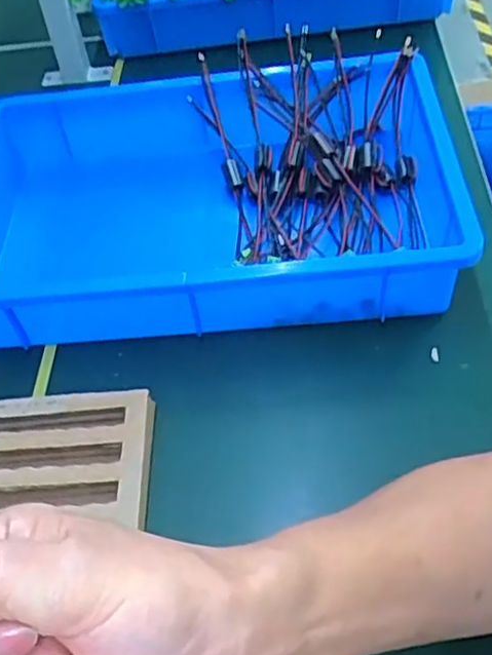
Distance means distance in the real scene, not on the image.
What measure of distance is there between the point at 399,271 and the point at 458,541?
24.1 centimetres

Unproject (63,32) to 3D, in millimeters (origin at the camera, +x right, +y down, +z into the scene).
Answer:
(-205, -327, 790)

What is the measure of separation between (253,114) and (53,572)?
56.6cm

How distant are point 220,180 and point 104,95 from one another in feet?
0.47

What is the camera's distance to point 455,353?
540mm

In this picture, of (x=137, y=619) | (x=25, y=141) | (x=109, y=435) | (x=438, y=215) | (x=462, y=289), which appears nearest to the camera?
(x=137, y=619)

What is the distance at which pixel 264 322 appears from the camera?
1.858 feet

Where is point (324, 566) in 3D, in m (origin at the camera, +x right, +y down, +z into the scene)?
(0.030, 0.093, 0.265)

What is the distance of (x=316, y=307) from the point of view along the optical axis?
1.811 feet

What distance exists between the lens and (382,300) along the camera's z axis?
0.55 metres

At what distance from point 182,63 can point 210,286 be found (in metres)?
0.44

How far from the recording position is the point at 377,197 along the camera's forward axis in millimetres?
640

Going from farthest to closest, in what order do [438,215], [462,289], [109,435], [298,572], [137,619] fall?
[438,215], [462,289], [109,435], [298,572], [137,619]

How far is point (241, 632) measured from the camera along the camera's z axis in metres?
0.22

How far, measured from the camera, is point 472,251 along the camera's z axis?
50.6 centimetres

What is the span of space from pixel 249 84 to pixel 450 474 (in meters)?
0.45

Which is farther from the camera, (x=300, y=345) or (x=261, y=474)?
(x=300, y=345)

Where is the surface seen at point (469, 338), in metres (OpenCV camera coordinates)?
(0.173, 0.010, 0.544)

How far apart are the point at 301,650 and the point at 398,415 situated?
11.81 inches

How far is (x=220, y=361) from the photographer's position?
560mm

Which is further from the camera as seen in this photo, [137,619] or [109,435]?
[109,435]

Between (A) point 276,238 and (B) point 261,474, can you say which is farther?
(A) point 276,238

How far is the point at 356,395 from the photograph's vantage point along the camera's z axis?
0.53m
